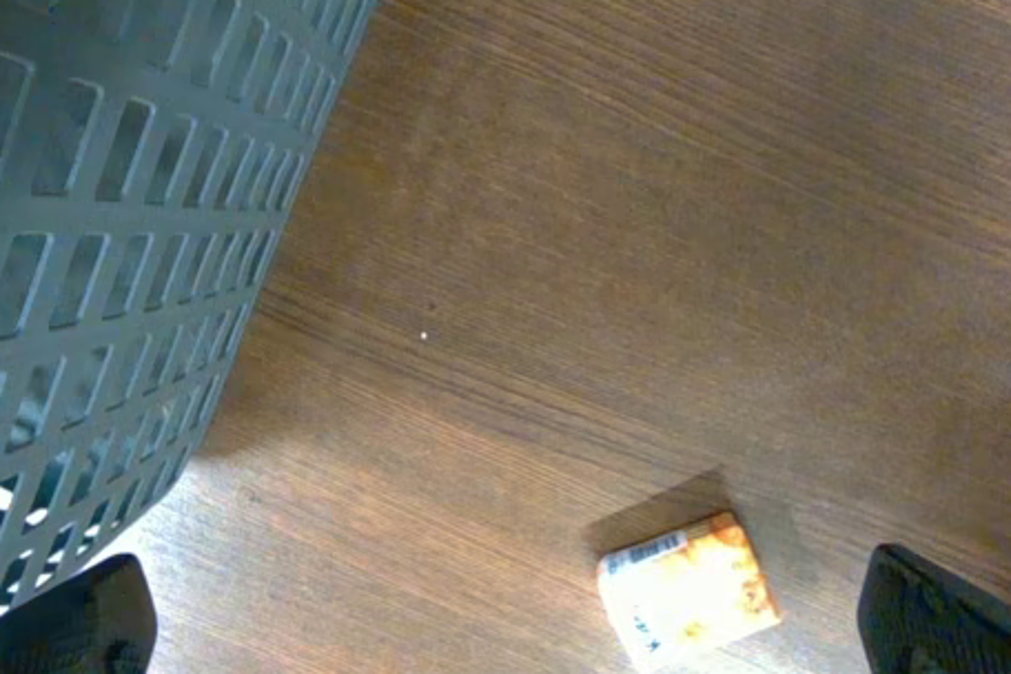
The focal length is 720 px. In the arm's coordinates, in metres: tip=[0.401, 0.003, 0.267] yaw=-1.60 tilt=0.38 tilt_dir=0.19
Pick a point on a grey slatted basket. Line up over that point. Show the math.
Grey slatted basket: pixel (69, 89)
Going straight down, the gripper lands at: (556, 359)
Offset right in the picture ≈ -0.099 m
Offset up in the picture ≈ 0.080 m
Picture right, in the arm's axes = (cos(yaw), sin(yaw)) = (cos(-1.60), sin(-1.60)) = (-0.029, -1.000)
Picture up, in the arm's axes = (-sin(yaw), cos(yaw)) = (1.000, -0.029)
Move = offset right × picture right + offset up × picture up = -0.099 × (-0.029, -1.000) + 0.080 × (1.000, -0.029) = (0.083, 0.097) m
Target = tip + move = (0.401, 0.003) + (0.083, 0.097) = (0.484, 0.100) m
Distance to move = √(0.083² + 0.097²) = 0.128 m
Lined up before the move (within 0.02 m)? 0.128 ≥ 0.02, so no
